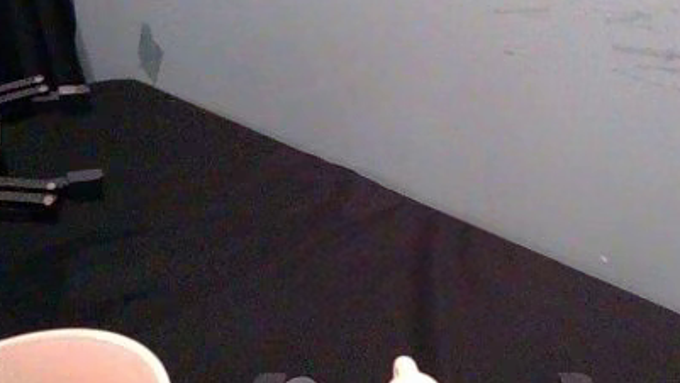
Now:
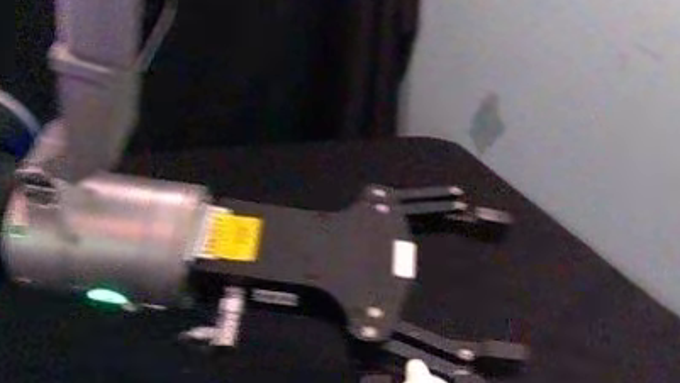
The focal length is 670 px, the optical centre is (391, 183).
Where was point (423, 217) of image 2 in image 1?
[10, 104]
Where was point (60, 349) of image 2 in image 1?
out of view
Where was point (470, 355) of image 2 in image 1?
[56, 185]
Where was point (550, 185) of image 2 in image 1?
[208, 87]
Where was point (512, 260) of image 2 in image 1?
[178, 152]
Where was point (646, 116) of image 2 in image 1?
[247, 3]
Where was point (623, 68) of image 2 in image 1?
out of view
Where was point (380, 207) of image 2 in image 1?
out of view
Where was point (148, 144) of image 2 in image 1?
out of view
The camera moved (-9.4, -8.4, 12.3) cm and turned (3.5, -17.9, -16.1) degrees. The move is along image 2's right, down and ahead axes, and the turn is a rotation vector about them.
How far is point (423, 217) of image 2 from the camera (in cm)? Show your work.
Same point in image 1: (10, 104)
Lens distortion: small
Without the rotation = (10, 104) rotated by (-3.5, 17.9, 16.1) degrees = (277, 88)
Shift in x = 277 - 423 = -146 px
Pixels from centre = 277 - 391 = -114 px
Depth = (focal length * move right - pixels from centre * move ahead) / shift = (670 * (-9.4) - (-114) * 12.3) / (-146) = (-6298 - (-1402.2)) / (-146) = -4895.8 / (-146) = 33.5 cm
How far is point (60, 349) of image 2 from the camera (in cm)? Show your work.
Same point in image 1: out of view, so can't triangulate
Estimated depth ≈ 41.7 cm
